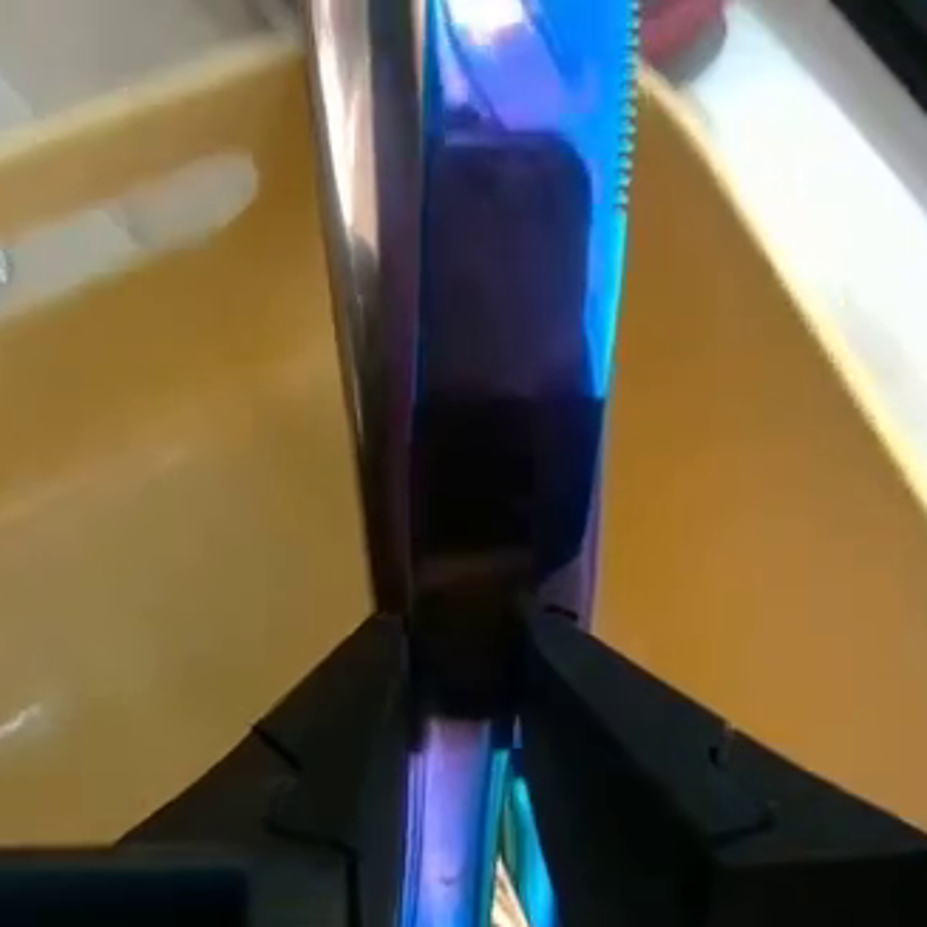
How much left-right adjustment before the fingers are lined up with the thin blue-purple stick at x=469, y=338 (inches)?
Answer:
left 0.1
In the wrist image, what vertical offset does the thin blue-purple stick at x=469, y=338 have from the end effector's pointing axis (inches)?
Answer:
up 1.5
